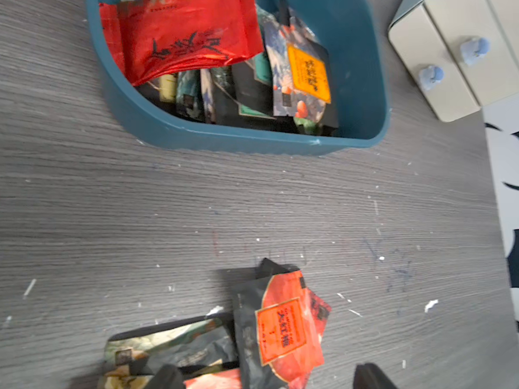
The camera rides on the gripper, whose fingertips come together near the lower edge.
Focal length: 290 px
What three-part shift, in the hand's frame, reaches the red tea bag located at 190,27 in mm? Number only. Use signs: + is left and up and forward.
(+46, +108, +165)
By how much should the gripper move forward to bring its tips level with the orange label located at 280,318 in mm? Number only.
112
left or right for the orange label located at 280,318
right
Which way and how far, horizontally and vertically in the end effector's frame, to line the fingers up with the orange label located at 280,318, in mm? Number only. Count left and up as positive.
(-16, -83)
